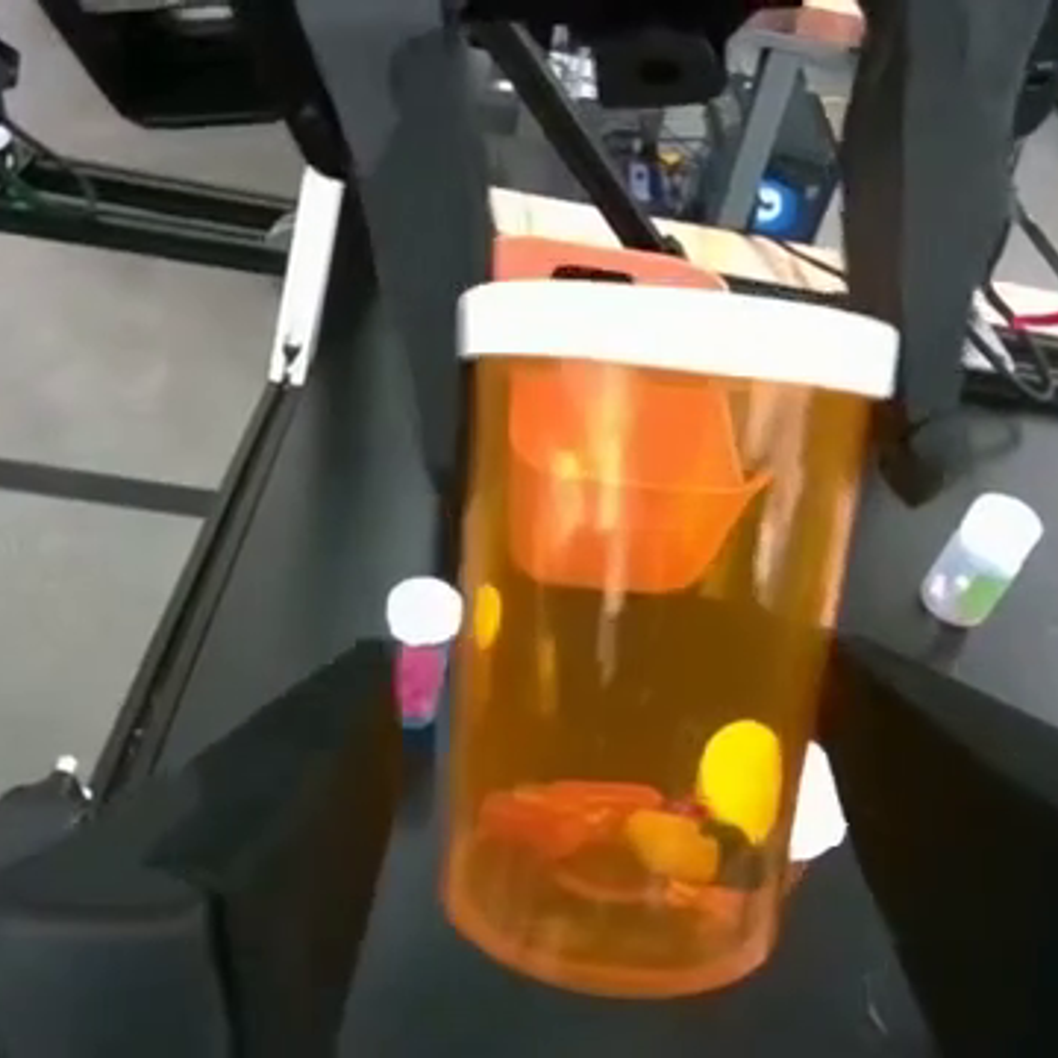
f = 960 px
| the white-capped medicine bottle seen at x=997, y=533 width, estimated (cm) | 3.3 |
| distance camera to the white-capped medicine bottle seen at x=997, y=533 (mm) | 438 |
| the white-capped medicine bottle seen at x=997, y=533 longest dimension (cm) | 6.7 |
